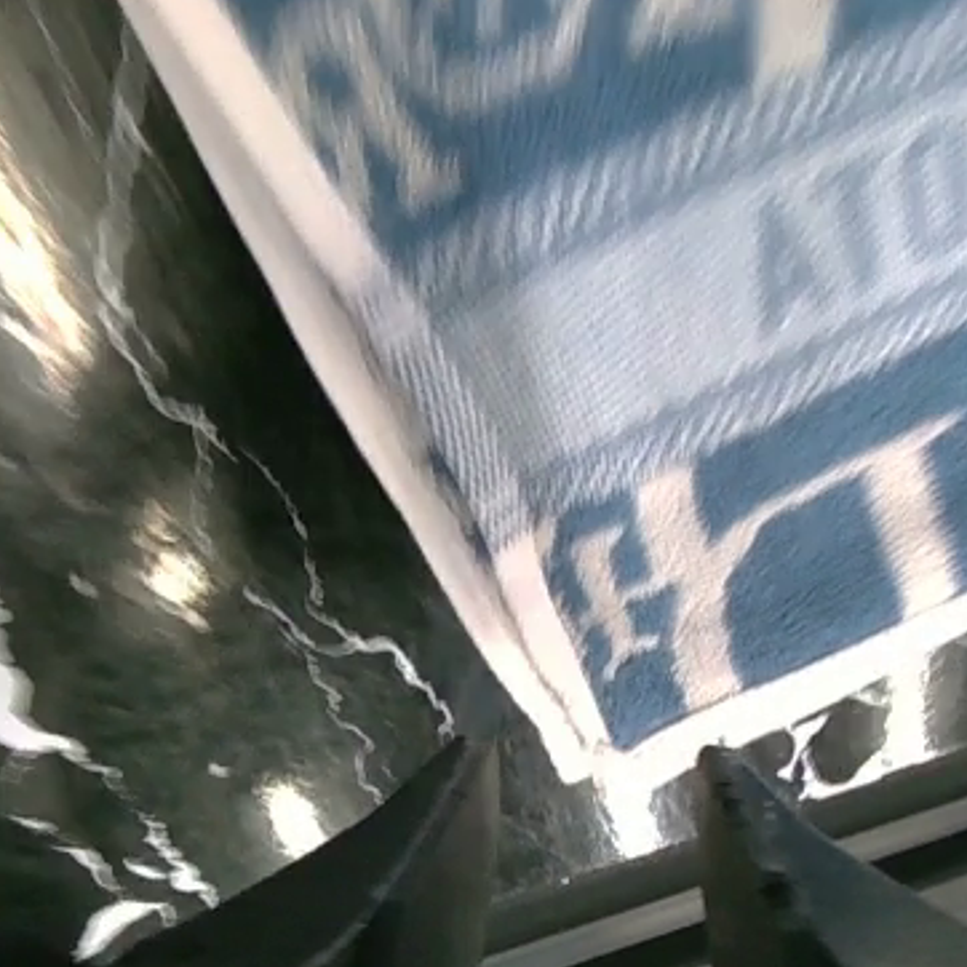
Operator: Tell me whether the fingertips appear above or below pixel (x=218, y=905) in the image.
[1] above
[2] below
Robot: [1]
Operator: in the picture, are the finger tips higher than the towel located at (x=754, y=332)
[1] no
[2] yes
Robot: [1]
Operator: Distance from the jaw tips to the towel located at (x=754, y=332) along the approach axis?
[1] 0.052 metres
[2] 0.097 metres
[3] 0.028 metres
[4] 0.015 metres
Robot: [1]
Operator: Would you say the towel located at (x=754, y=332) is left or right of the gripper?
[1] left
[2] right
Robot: [2]
